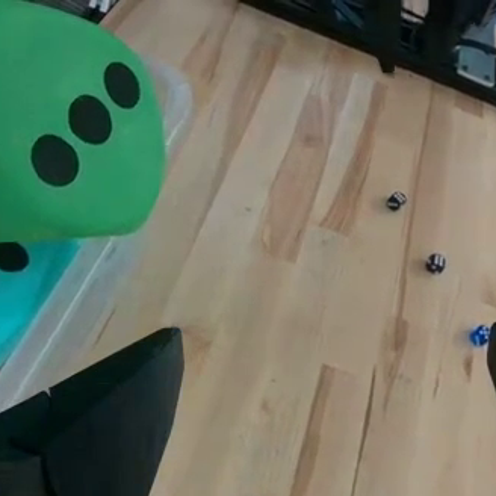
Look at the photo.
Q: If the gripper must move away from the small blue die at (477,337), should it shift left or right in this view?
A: left
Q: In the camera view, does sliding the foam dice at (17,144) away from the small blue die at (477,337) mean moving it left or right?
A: left
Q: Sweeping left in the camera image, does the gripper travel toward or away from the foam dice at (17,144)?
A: toward
